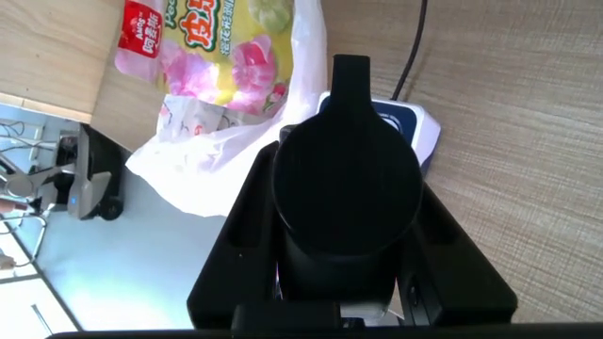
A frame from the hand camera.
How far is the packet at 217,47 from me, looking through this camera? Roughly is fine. Somewhere near 293 mm.
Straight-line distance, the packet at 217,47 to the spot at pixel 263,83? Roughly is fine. Roughly 59 mm.
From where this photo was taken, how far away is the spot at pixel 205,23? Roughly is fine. Estimated at 284 mm.
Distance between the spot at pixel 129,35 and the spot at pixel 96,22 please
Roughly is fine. Around 518 mm, point to point.
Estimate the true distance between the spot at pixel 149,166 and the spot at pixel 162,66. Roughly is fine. About 141 mm.
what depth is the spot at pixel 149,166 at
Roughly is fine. That's 360 mm.
